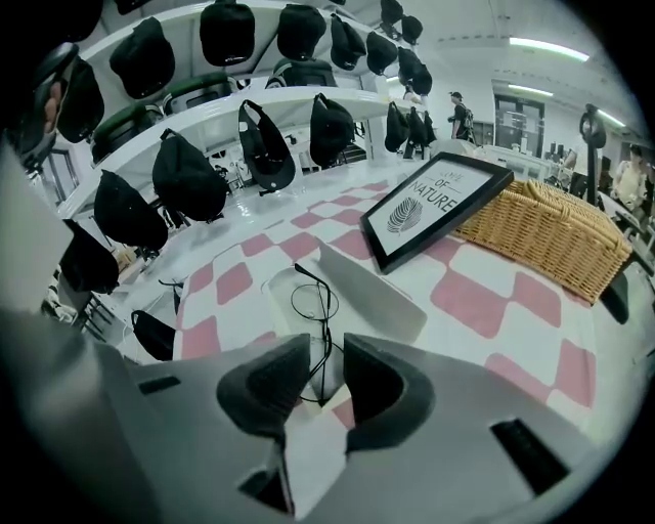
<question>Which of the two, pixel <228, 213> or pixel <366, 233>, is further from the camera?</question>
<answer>pixel <228, 213></answer>
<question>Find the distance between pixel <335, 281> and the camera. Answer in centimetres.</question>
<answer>19.2</answer>
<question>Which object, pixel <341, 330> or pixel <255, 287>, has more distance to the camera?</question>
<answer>pixel <255, 287></answer>
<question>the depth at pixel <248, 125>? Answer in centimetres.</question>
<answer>29.7</answer>
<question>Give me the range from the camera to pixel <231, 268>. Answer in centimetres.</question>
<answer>27.3</answer>
